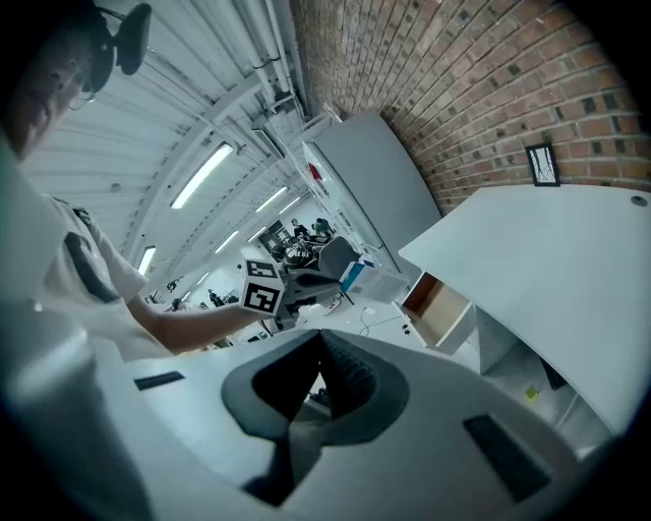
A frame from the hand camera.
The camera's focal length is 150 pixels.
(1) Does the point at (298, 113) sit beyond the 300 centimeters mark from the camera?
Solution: No
